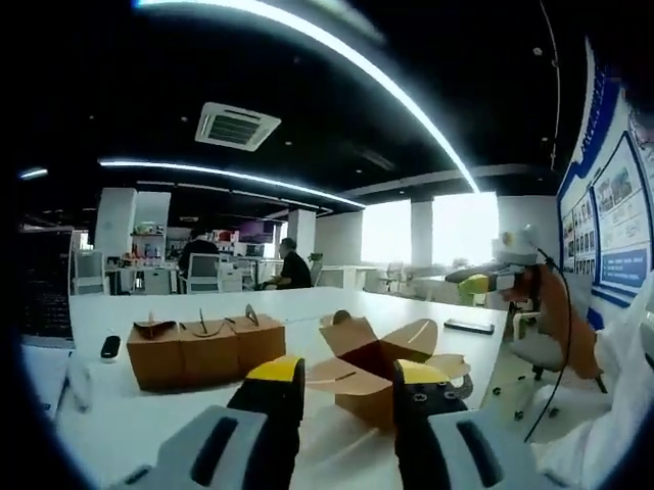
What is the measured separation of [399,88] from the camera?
55.59 inches

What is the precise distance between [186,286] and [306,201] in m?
4.07

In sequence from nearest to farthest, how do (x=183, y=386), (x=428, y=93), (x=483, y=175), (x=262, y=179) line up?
(x=183, y=386) < (x=428, y=93) < (x=483, y=175) < (x=262, y=179)

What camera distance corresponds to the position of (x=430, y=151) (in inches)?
120.14

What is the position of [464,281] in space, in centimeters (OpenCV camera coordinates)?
(18.3, 2.8, 28.8)

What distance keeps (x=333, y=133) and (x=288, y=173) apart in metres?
1.62

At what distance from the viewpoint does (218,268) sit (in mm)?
2486

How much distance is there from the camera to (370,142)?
2.96 m

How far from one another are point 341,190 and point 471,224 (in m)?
3.17

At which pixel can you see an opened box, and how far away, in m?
(376, 365), 0.322 m

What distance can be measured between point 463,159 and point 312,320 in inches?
143.96

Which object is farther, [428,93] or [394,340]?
[428,93]

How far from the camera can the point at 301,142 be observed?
292.6 centimetres

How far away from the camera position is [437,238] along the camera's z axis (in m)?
4.51

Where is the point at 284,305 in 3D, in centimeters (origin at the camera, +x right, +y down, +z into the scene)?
(-25.0, 18.6, 89.7)

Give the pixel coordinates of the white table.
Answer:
(307, 306)

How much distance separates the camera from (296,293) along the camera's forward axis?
121.1cm

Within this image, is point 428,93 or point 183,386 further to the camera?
point 428,93

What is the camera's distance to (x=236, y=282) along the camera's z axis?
307.1 centimetres
